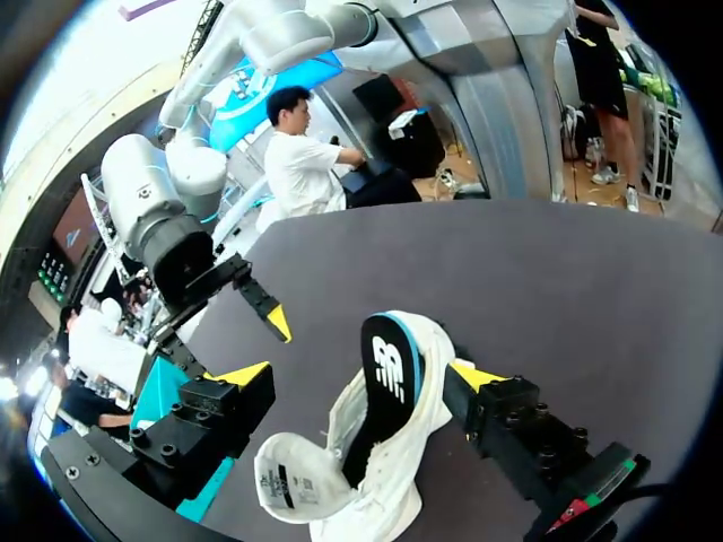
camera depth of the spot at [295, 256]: 641mm
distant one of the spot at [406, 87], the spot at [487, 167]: the spot at [406, 87]
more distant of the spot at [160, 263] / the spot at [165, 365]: the spot at [165, 365]
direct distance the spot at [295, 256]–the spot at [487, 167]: 655mm
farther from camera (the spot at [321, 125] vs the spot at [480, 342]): the spot at [321, 125]
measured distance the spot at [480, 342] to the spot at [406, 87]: 2474mm
